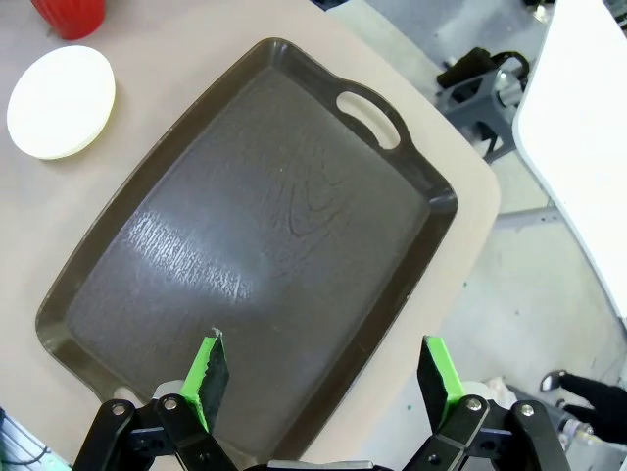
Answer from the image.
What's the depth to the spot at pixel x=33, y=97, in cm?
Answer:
around 22.8 cm
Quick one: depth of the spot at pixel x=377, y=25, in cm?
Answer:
around 145.4 cm
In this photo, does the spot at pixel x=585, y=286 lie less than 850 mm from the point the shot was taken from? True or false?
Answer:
false
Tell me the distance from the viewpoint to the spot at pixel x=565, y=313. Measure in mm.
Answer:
around 1642 mm
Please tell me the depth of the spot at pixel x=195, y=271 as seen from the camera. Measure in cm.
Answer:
around 31.6 cm
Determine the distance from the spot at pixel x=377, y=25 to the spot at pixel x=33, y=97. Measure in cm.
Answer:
around 161.4 cm
